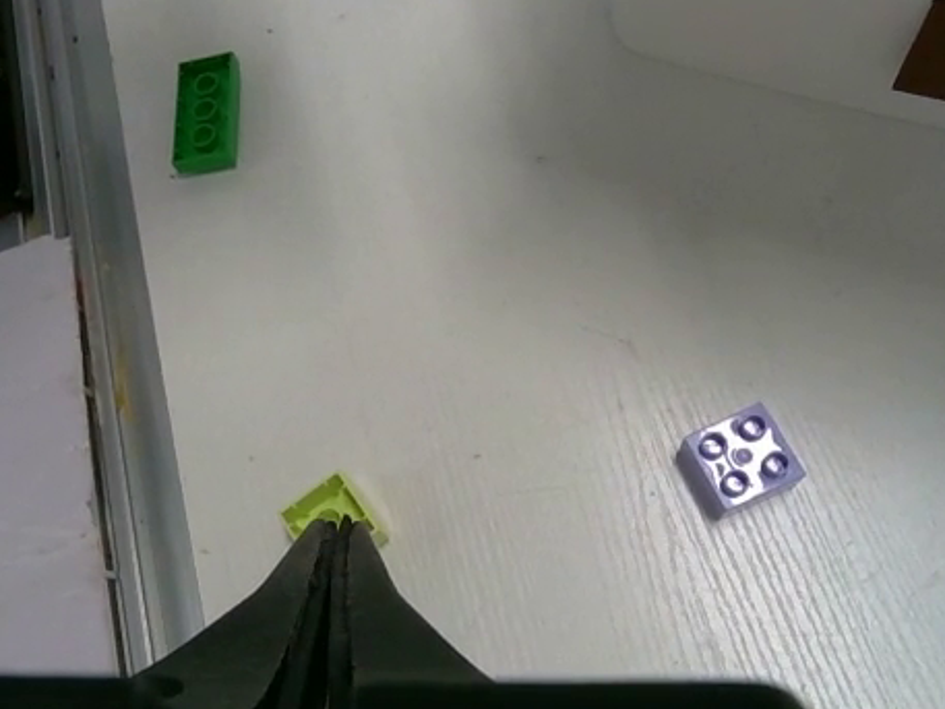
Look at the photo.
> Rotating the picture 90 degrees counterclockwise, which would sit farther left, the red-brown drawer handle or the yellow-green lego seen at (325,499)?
The red-brown drawer handle
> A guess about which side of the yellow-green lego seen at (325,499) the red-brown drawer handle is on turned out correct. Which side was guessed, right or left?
Right
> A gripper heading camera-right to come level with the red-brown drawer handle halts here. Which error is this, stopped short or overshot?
Stopped short
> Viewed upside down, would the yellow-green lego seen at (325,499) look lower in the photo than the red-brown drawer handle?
No
